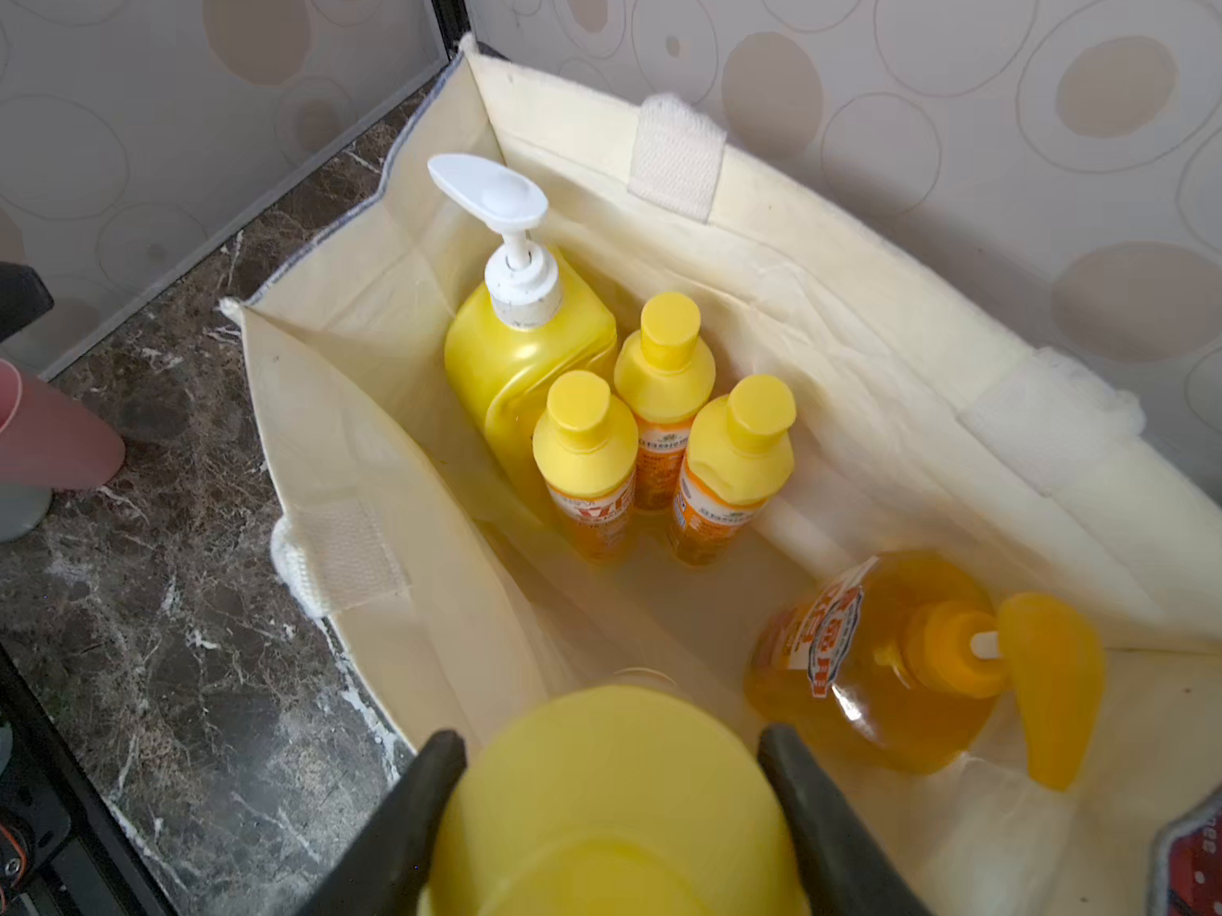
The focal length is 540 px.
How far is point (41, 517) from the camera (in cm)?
46.7
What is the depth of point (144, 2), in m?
0.473
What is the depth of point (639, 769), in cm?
6.7
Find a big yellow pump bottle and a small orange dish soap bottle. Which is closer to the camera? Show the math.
Big yellow pump bottle: at (530, 330), depth ≈ 26.4 cm
Small orange dish soap bottle: at (884, 665), depth ≈ 23.5 cm
Comparison: 23.5 < 26.4
Closer: small orange dish soap bottle
